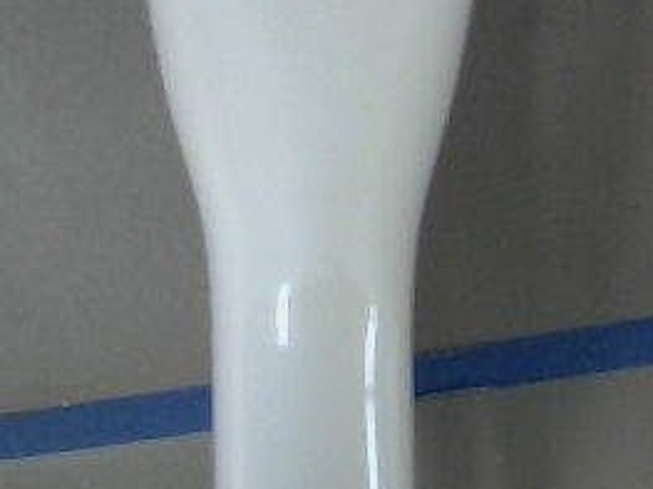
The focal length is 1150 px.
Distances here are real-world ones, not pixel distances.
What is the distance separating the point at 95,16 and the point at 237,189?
3.32 inches

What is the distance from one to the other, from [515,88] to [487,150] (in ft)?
0.04

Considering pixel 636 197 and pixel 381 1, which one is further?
pixel 636 197

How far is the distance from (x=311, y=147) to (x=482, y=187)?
9.3cm

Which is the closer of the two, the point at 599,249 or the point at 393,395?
the point at 393,395

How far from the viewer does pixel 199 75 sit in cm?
12.7

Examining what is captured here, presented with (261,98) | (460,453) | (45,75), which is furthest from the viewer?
(460,453)

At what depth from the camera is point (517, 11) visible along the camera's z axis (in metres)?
0.20

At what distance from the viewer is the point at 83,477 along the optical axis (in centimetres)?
22.3

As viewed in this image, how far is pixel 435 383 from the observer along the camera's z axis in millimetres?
222

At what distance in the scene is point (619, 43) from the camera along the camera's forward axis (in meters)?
0.21

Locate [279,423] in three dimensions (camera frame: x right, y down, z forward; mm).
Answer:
(-5, 20, 126)

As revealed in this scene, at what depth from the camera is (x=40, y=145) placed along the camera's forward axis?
0.668ft

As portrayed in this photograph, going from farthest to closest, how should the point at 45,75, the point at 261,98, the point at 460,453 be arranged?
the point at 460,453
the point at 45,75
the point at 261,98

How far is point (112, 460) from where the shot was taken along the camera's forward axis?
0.729 ft

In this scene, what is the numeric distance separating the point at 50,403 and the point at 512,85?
0.341 ft

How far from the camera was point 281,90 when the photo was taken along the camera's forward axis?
4.87 inches

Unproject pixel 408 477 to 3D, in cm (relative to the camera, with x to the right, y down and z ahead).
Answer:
(0.9, 2.7, 13.2)

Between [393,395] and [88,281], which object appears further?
[88,281]

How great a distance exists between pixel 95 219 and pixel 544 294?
0.278 ft

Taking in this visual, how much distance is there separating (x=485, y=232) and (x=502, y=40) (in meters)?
0.03

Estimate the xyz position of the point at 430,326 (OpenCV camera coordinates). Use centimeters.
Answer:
(2.0, 1.6, 21.9)

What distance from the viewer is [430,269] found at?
0.708 feet
